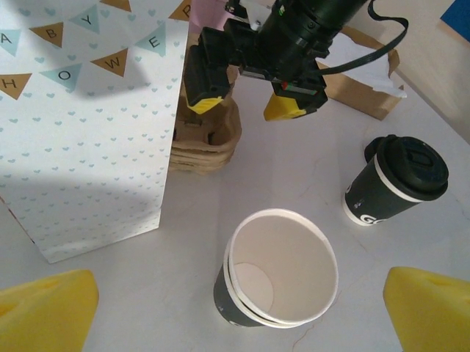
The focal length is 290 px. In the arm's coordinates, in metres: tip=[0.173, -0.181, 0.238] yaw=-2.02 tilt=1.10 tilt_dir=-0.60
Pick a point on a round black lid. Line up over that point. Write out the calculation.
Round black lid: pixel (413, 161)
Where the gripper would land: (171, 350)
Gap right in the picture ~ 0.239 m
Gap up in the picture ~ 0.181 m
Picture right, in the arm's axes = (cos(yaw), sin(yaw)) = (cos(-2.02), sin(-2.02)) = (-0.434, -0.901)
Picture up, in the arm's axes = (-sin(yaw), cos(yaw)) = (0.901, -0.434)
Move = gap right * picture right + gap up * picture up = 0.239 * (-0.434, -0.901) + 0.181 * (0.901, -0.434) = (0.059, -0.294) m
Target = tip + move = (0.173, -0.181) + (0.059, -0.294) = (0.232, -0.475) m
Distance to move = sqrt(0.059**2 + (-0.294)**2) = 0.300 m
Lined up already (within 0.02 m)? 0.300 >= 0.02, so no
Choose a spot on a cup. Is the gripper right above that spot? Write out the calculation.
Cup: pixel (405, 174)
Where the gripper would land: (171, 350)
Gap right in the picture ~ 0.227 m
Gap up in the picture ~ 0.165 m
Picture right, in the arm's axes = (cos(yaw), sin(yaw)) = (cos(-2.02), sin(-2.02)) = (-0.434, -0.901)
Picture up, in the arm's axes = (-sin(yaw), cos(yaw)) = (0.901, -0.434)
Move = gap right * picture right + gap up * picture up = 0.227 * (-0.434, -0.901) + 0.165 * (0.901, -0.434) = (0.050, -0.276) m
Target = tip + move = (0.173, -0.181) + (0.050, -0.276) = (0.223, -0.457) m
Distance to move = sqrt(0.050**2 + (-0.276)**2) = 0.280 m
Lined up (within 0.02 m)? 0.280 >= 0.02, so no
